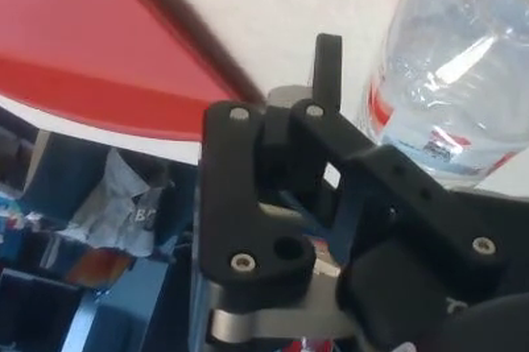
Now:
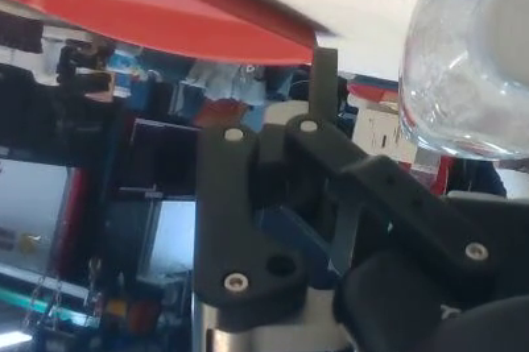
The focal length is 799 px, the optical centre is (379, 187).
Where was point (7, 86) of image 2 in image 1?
out of view
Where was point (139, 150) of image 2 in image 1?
[2, 303]
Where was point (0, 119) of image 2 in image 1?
out of view
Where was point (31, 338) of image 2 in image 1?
out of view
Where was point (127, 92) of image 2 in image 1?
out of view
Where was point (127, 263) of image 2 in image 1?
out of view
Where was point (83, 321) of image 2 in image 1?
out of view
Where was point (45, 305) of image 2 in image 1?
out of view
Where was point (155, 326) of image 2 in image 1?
out of view
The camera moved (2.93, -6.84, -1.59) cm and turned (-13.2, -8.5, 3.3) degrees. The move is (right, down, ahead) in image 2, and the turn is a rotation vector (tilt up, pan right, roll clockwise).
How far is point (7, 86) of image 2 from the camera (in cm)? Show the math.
Same point in image 1: out of view, so can't triangulate
Estimated depth: about 248.6 cm
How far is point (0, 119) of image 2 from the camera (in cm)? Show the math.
Same point in image 1: out of view, so can't triangulate
Estimated depth: about 251.7 cm
